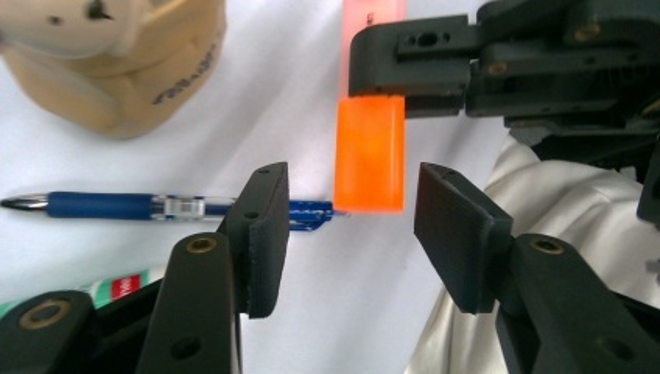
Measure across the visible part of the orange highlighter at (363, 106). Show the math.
True span ~ 2.3 cm
Opposite edges: (338, 106), (403, 106)
Span in pixels = 403 - 338 = 65 px
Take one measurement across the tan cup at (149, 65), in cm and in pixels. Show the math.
True span ~ 7.1 cm
Opposite edges: (38, 102), (220, 43)
Span in pixels = sqrt((220 - 38)**2 + (102 - 43)**2) = 191 px
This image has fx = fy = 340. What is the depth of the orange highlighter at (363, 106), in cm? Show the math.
Distance = focal length * true span / span in pixels = 340 * 2.3 / 65 = 12.0 cm
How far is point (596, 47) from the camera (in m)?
0.092
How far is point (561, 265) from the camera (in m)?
0.065
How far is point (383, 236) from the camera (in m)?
0.199
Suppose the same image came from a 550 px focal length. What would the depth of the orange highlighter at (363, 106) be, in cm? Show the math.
Distance = focal length * true span / span in pixels = 550 * 2.3 / 65 = 19.5 cm
